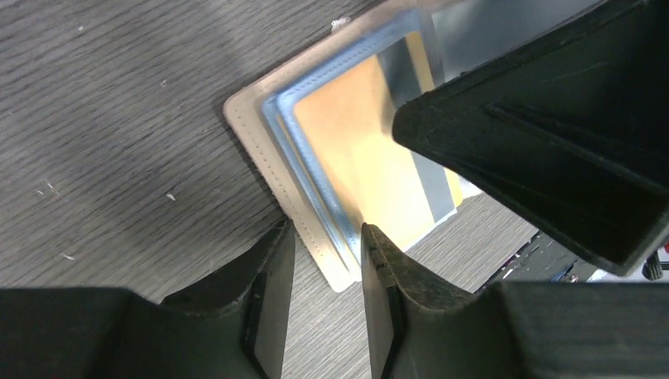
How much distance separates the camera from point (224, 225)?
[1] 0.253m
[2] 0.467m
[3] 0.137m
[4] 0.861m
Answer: 3
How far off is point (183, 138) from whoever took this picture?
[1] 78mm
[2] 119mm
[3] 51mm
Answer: 2
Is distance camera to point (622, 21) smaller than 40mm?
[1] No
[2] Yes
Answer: 1
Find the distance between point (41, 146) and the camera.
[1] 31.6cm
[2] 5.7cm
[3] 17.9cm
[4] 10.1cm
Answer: 4
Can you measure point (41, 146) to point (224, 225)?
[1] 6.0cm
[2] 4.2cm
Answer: 1
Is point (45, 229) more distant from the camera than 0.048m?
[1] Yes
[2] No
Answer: 1
